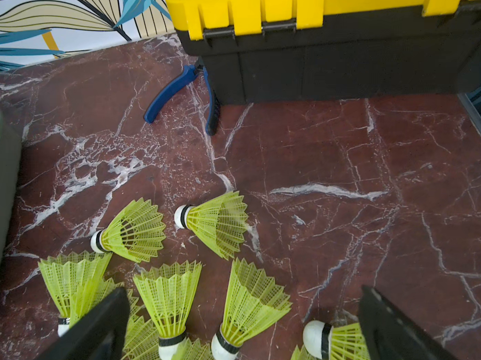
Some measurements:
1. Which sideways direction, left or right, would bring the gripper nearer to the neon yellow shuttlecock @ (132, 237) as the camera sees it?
left
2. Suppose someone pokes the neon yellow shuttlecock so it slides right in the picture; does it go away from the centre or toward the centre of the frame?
toward the centre
